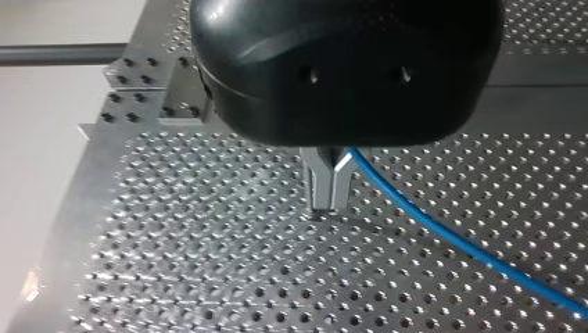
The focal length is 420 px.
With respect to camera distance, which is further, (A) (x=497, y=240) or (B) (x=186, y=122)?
(B) (x=186, y=122)

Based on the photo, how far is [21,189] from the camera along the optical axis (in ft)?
1.546

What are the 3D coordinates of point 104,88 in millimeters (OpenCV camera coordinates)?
(-255, -120, 556)

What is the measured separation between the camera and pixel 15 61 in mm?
608

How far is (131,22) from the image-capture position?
0.626 metres

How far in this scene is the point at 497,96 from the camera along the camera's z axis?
45.6 centimetres

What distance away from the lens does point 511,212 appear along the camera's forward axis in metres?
0.384

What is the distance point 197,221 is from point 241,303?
92mm

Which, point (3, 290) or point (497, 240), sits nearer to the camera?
point (497, 240)

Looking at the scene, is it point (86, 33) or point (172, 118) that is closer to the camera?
point (172, 118)

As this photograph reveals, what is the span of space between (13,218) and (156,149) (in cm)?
16.9

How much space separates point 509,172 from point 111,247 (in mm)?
382

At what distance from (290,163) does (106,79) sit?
1.018ft

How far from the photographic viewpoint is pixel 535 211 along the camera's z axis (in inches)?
15.00

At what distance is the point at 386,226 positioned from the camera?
0.383 meters

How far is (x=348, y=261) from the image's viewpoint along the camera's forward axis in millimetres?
369

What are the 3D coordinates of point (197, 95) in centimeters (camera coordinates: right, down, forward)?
(-11.7, -9.8, 48.6)
